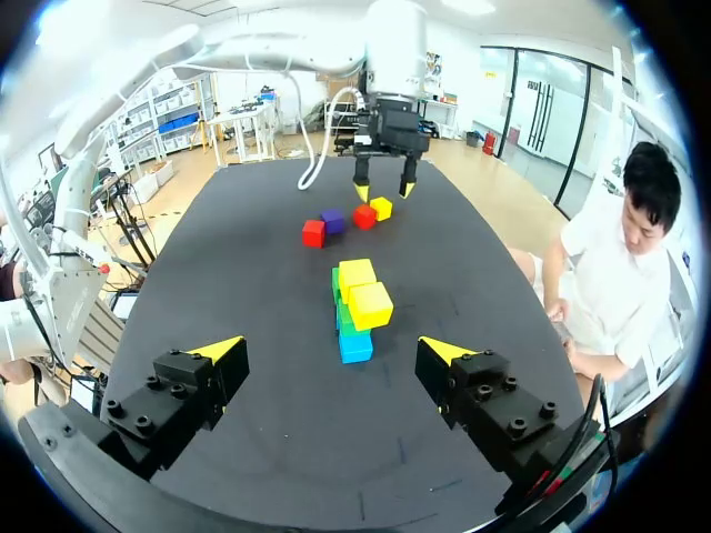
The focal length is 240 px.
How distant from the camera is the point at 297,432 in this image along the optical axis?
0.181 metres

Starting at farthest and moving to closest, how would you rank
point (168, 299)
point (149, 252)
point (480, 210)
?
1. point (480, 210)
2. point (149, 252)
3. point (168, 299)

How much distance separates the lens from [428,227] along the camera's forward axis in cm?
41.9

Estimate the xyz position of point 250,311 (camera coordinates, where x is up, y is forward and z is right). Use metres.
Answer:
(-0.069, 0.283, -0.116)

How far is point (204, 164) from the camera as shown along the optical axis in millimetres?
2670

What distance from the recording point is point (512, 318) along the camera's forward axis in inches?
10.64

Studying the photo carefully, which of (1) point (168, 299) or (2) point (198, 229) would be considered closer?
(1) point (168, 299)

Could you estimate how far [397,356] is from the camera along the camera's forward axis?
0.799ft

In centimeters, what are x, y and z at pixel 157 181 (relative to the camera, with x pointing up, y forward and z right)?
(99.1, 222.7, -236.2)

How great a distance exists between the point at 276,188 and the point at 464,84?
481.1 centimetres

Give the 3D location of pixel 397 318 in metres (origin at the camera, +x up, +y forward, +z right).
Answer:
(-0.075, 0.281, 0.071)

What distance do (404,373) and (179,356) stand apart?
0.227 meters

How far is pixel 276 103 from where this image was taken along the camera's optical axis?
9.557 ft

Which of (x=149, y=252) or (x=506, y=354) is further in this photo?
(x=149, y=252)

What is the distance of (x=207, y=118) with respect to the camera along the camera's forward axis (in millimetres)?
2993

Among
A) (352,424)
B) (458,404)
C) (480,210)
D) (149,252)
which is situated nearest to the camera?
(458,404)

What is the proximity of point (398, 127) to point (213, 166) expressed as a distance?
3.040 metres

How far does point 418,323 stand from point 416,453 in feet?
0.524

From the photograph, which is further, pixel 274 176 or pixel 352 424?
pixel 274 176

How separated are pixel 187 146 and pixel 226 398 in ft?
15.224

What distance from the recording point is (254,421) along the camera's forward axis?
184 millimetres

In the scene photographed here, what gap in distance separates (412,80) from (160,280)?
0.519 metres

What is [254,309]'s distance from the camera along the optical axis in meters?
0.286
